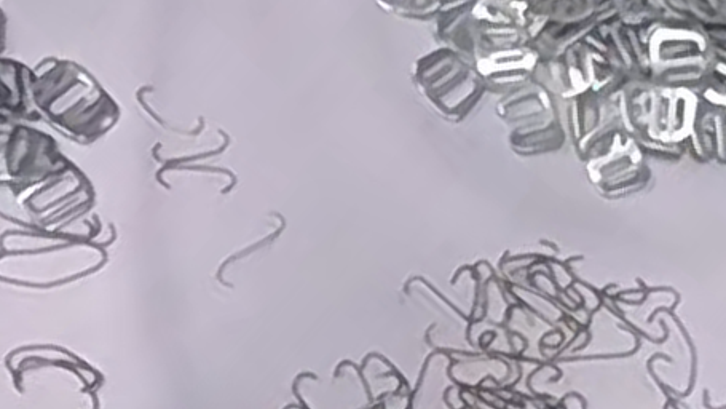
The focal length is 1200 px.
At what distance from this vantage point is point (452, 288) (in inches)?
20.24

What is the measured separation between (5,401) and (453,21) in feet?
0.864

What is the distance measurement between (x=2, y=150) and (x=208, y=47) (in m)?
0.104

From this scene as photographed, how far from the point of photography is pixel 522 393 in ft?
1.629

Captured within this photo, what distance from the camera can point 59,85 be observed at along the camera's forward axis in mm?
538

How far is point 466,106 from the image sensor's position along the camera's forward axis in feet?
1.814

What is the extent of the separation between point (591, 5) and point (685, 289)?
0.453ft

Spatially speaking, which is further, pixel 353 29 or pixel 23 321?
pixel 353 29

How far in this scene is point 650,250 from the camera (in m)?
0.527

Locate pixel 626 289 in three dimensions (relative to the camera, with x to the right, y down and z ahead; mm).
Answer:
(113, 37, 518)

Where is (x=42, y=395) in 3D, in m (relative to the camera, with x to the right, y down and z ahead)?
(-0.128, 0.076, 0.481)

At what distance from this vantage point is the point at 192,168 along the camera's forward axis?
0.531 metres

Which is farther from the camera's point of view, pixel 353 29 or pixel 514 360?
pixel 353 29

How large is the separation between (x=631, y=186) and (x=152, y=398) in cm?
22.9

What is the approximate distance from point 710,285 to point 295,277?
18.0 centimetres

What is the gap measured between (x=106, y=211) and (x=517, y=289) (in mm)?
180

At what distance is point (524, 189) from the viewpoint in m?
0.537

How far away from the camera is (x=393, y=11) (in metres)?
0.571

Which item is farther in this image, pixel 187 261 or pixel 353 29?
pixel 353 29

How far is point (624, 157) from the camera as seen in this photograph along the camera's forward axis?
0.543m

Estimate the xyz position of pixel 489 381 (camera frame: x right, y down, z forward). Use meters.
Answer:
(0.052, 0.073, 0.498)
